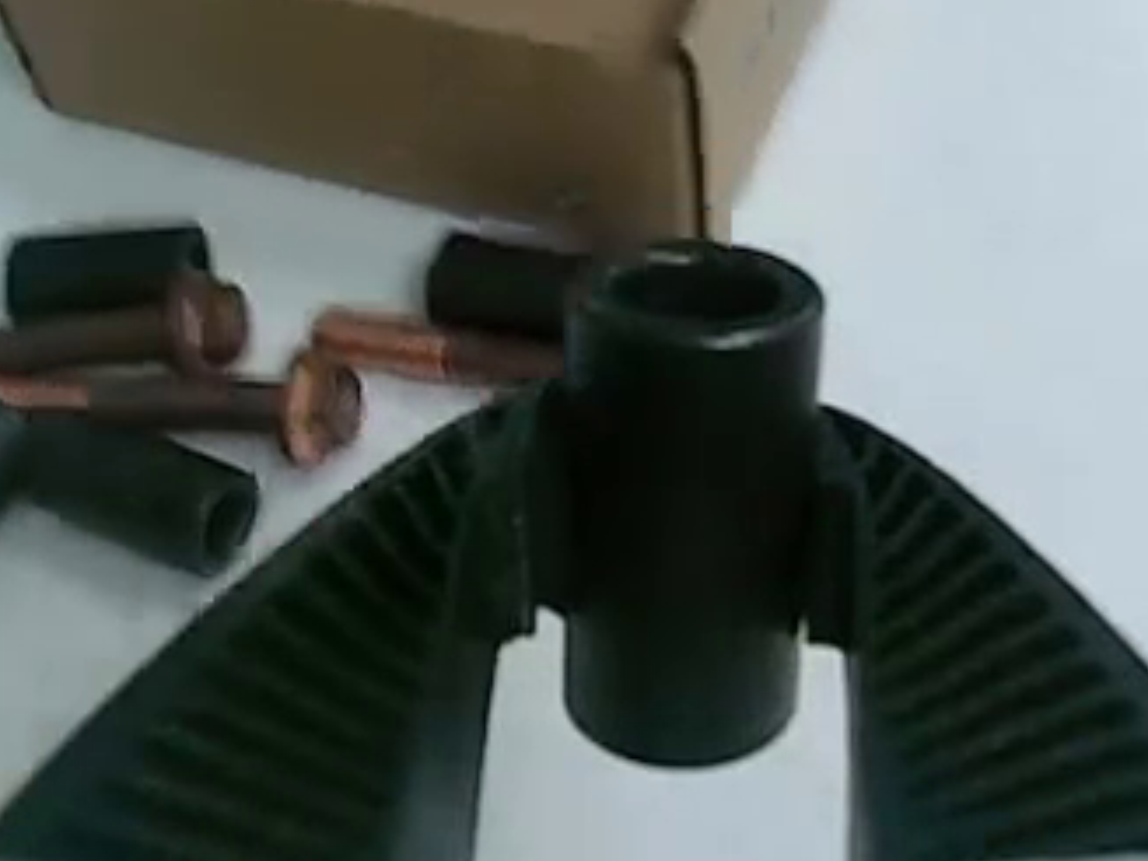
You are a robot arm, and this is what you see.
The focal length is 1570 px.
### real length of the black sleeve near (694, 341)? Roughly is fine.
It's about 5 centimeters long.

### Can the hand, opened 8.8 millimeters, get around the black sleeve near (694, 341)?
no

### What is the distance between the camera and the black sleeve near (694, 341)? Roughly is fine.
Maybe 13 centimeters.

